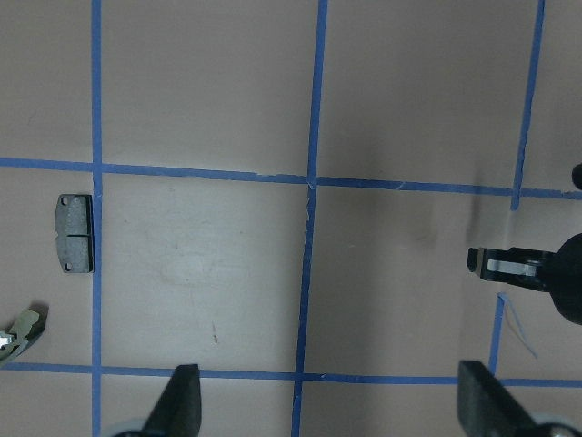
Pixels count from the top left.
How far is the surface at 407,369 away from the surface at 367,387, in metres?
0.054 m.

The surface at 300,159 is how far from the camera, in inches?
18.9 in.

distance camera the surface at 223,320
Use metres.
0.502 m.

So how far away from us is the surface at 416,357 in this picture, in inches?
20.5 in.

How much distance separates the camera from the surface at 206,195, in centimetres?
48.0 cm.

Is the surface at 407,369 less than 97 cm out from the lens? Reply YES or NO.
YES.

